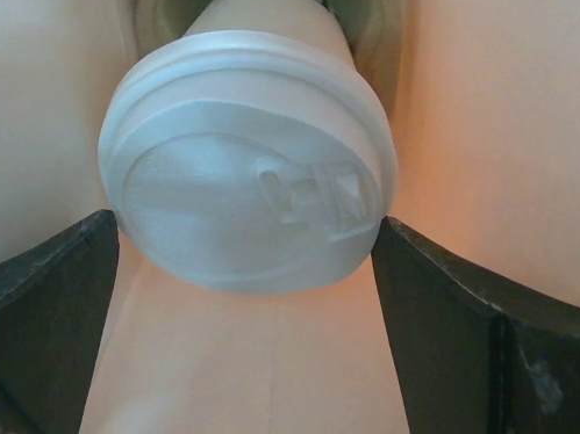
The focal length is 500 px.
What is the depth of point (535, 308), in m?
0.077
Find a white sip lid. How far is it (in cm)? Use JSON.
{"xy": [246, 154], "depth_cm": 12.3}
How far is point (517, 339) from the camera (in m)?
0.068
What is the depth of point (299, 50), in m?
0.121
